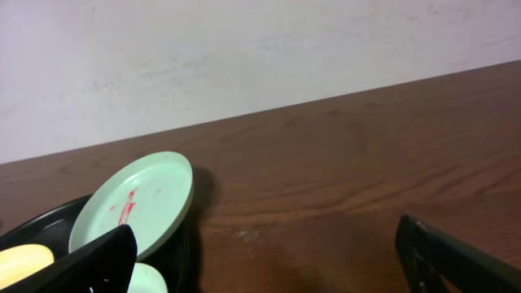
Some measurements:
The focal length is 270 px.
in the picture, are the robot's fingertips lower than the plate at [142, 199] Yes.
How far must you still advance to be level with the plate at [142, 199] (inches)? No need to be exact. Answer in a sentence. The fingertips would draw level with the plate at [142, 199] after a forward move of 10in.
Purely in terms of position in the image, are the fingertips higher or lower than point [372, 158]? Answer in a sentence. In the image, the fingertips appear lower than point [372, 158].
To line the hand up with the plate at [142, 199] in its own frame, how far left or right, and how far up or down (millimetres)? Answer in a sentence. To line the gripper up with the plate at [142, 199] in its own frame, it should move 171mm left and 160mm down.
